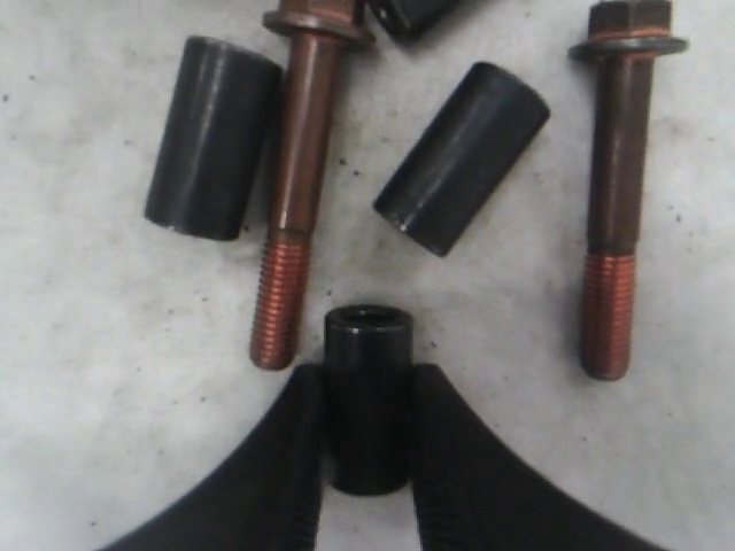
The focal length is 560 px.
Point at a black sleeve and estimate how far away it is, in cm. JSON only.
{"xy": [368, 344], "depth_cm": 10.3}
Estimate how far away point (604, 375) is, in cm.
11.6
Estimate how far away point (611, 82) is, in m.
0.104
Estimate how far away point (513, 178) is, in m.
0.116
